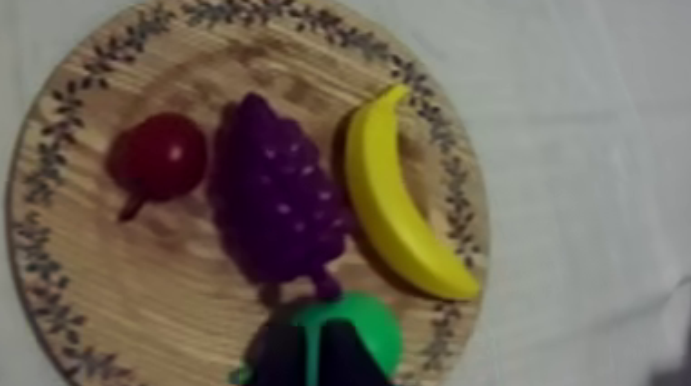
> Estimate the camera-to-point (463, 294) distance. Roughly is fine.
46 cm
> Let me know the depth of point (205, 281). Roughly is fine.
42 cm
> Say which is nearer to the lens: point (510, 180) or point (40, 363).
point (40, 363)
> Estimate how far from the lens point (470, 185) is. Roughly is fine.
51 cm
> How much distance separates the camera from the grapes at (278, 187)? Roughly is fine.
40 cm
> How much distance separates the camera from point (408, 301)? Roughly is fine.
47 cm
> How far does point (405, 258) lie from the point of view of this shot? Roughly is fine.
45 cm
